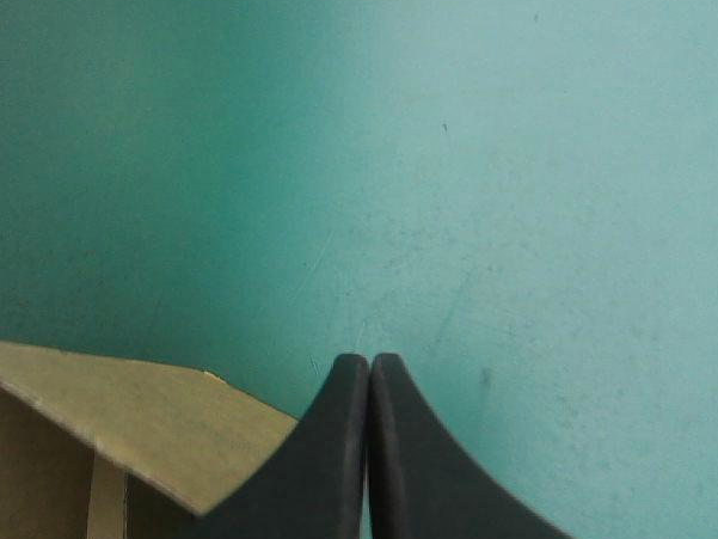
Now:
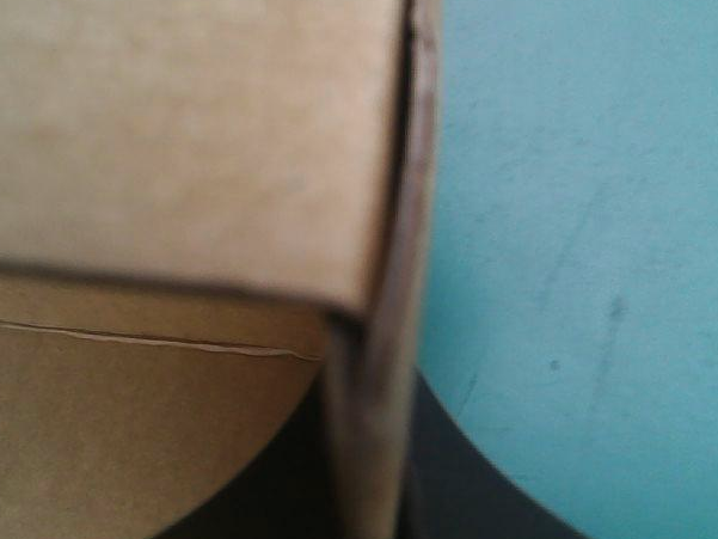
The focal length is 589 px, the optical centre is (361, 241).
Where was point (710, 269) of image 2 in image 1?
[560, 342]
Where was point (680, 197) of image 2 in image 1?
[531, 283]
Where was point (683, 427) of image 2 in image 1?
[550, 483]
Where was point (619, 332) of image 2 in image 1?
[490, 398]
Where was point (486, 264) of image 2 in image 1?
[379, 341]
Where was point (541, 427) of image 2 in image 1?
hidden
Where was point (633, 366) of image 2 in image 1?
[503, 428]
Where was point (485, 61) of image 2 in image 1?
[375, 182]
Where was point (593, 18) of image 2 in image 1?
[454, 149]
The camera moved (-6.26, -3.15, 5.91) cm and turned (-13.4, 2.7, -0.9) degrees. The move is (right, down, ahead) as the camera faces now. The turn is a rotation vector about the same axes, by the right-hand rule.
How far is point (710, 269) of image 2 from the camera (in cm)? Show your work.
Match in image 1: (560, 342)
Lens distortion: small
Without the rotation = (560, 342) rotated by (13.4, -2.7, 0.9) degrees = (527, 206)
Parallax in x = 527 − 710 = -183 px
Pixels from centre = 527 − 361 = 166 px
Depth = (focal length × move right − pixels from centre × move ahead) / parallax = (589 × (-6.26) − 166 × 5.91) / (-183) = (-3687.14 − 981.06) / (-183) = -4668.2 / (-183) = 25.5 cm
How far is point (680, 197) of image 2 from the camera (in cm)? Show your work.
Match in image 1: (531, 283)
Lens distortion: small
Without the rotation = (531, 283) rotated by (13.4, -2.7, 0.9) degrees = (503, 147)
Parallax in x = 503 − 680 = -177 px
Pixels from centre = 503 − 361 = 142 px
Depth = (focal length × move right − pixels from centre × move ahead) / parallax = (589 × (-6.26) − 142 × 5.91) / (-177) = (-3687.14 − 839.22) / (-177) = -4526.36 / (-177) = 25.6 cm
